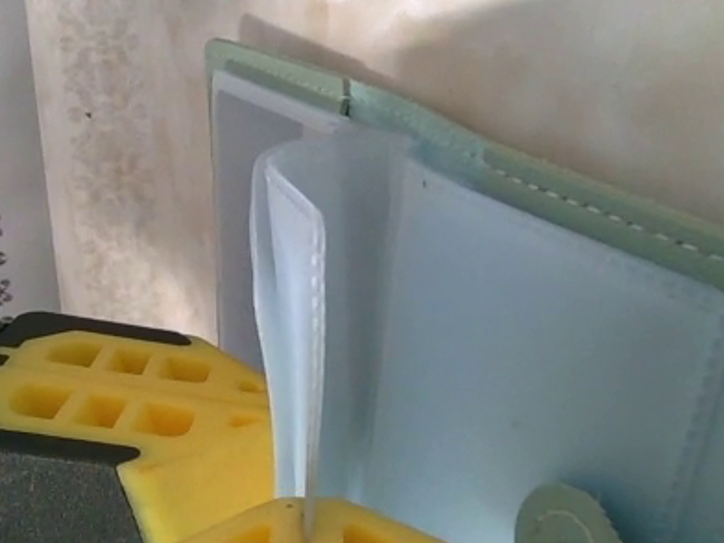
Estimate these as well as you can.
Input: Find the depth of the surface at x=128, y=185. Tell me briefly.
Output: The surface at x=128, y=185 lies at roughly 31.1 centimetres from the camera.
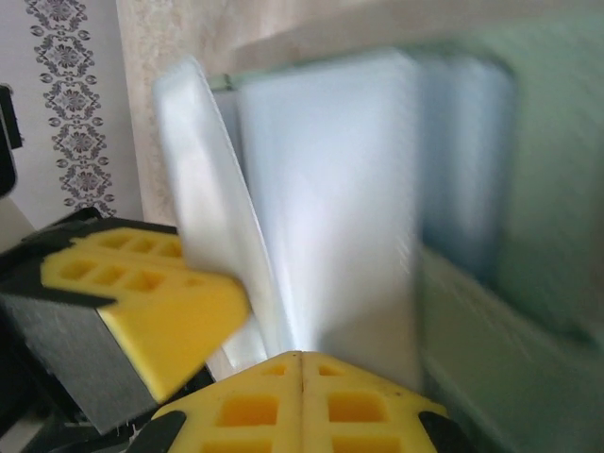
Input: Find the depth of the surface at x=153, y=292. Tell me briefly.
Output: The surface at x=153, y=292 lies at roughly 10.8 centimetres from the camera.
